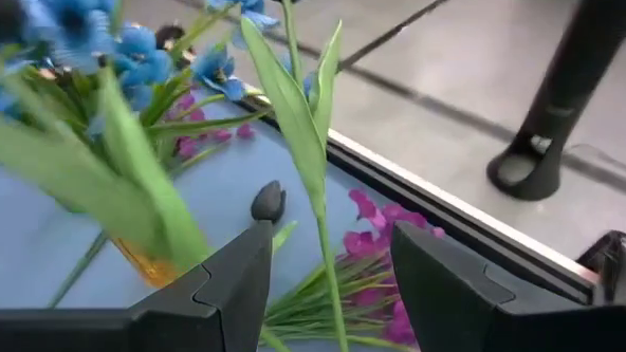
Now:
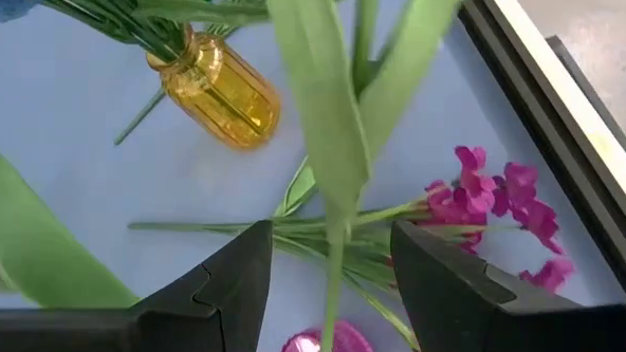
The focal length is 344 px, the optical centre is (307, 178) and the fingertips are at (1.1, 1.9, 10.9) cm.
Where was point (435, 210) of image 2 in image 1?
[353, 253]
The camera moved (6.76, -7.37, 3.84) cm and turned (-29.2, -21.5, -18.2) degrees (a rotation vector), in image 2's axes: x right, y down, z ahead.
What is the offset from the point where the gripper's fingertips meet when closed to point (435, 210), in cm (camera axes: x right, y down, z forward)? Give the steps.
Match in image 1: (353, 253)
Lens distortion: small
Without the rotation = (353, 253) rotated by (29.2, 21.5, 18.2) degrees = (500, 108)
Parallax in y = 108 - 210 = -102 px
Pixels from centre = 108 - 178 = -70 px
Depth = (focal length * move down - pixels from centre * move ahead) / parallax = (344 * (-7.37) - (-70) * 3.84) / (-102) = (-2535.28 - (-268.8)) / (-102) = -2266.48 / (-102) = 22.2 cm
Right of the camera = (x - centre x) * depth / focal length = (435 - 307) * 22.2 / 344 = 8.3 cm
Down from the camera = (y - centre y) * depth / focal length = (210 - 178) * 22.2 / 344 = 2.1 cm
From the fingertips = (right, down, depth) - fingertips = (8.3, 2.1, 22.2) - (1.1, 1.9, 10.9) = (7.2, 0.2, 11.3) cm
Would the fingertips close on that exact spot? no
